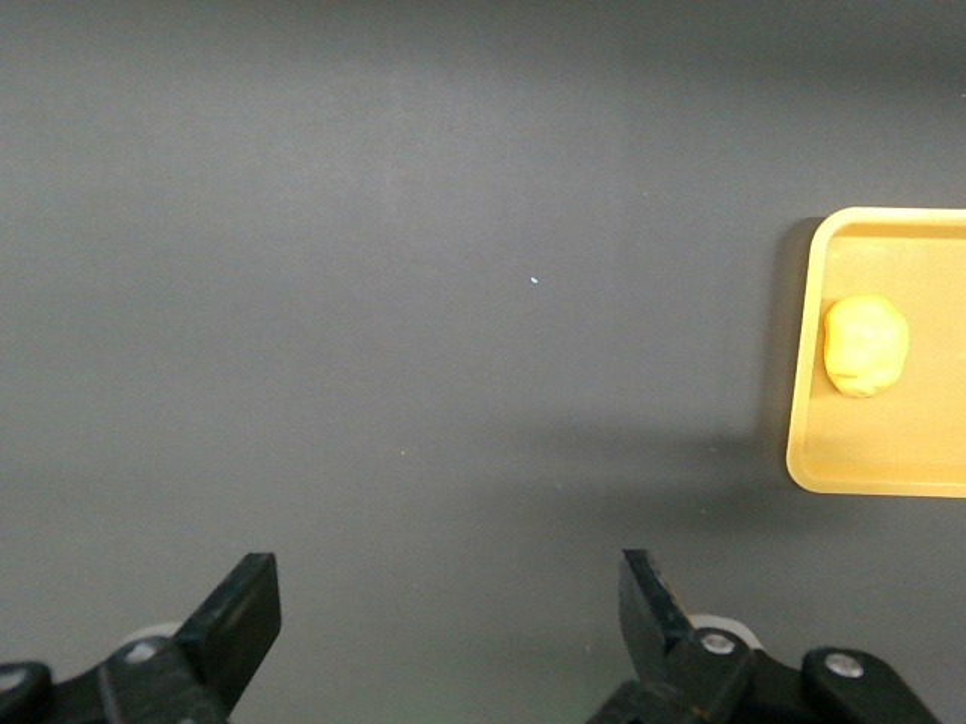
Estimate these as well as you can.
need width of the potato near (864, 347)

That'd be about 6.8 centimetres.

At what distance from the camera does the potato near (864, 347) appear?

Roughly 50.1 centimetres.

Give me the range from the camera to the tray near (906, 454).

Maybe 55.5 centimetres.

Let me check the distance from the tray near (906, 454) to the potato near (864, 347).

About 13.7 centimetres.

